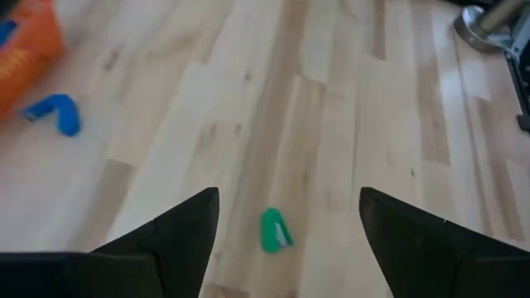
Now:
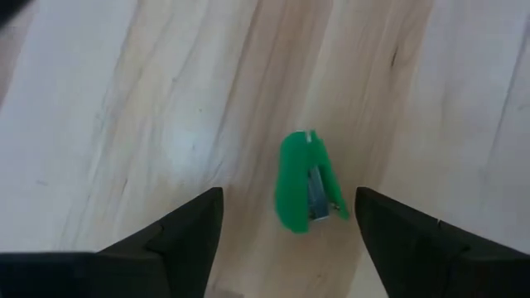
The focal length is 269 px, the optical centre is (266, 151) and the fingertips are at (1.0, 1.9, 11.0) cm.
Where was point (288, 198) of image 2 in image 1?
[268, 237]
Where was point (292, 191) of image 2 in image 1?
[269, 234]
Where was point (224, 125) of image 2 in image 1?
[234, 209]
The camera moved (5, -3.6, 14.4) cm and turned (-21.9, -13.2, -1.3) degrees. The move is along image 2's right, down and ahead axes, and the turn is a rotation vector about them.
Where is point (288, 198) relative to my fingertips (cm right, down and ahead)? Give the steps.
Same point in image 1: (268, 237)
Lens distortion: small
Without the rotation = (268, 237) rotated by (21.9, 13.2, 1.3) degrees = (330, 133)
Parallax in y = 133 − 198 = -65 px
Pixels from centre = 133 − 151 = -18 px
Depth = (focal length × move down − pixels from centre × move ahead) / parallax = (269 × (-3.6) − (-18) × 14.4) / (-65) = (-968.4 − (-259.2)) / (-65) = -709.2 / (-65) = 10.9 cm
Right of the camera = (x − centre x) × depth / focal length = (288 − 266) × 10.9 / 269 = 0.9 cm
Down from the camera = (y − centre y) × depth / focal length = (198 − 151) × 10.9 / 269 = 1.9 cm
Offset = (right, down, depth) − fingertips = (0.9, 1.9, 10.9) − (1.0, 1.9, 11.0) = (-0.1, 0.0, -0.1) cm
Would closing now pinch that exact spot? yes
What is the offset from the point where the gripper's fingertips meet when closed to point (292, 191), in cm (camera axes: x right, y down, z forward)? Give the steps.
Same point in image 1: (269, 234)
Lens distortion: small
Without the rotation = (269, 234) rotated by (21.9, 13.2, 1.3) degrees = (331, 130)
Parallax in y = 130 − 191 = -61 px
Pixels from centre = 130 − 151 = -21 px
Depth = (focal length × move down − pixels from centre × move ahead) / parallax = (269 × (-3.6) − (-21) × 14.4) / (-61) = (-968.4 − (-302.4)) / (-61) = -666 / (-61) = 10.9 cm
Right of the camera = (x − centre x) × depth / focal length = (292 − 266) × 10.9 / 269 = 1.1 cm
Down from the camera = (y − centre y) × depth / focal length = (191 − 151) × 10.9 / 269 = 1.6 cm
Offset = (right, down, depth) − fingertips = (1.1, 1.6, 10.9) − (1.0, 1.9, 11.0) = (0.1, -0.3, -0.1) cm
Would closing now pinch that exact spot? yes
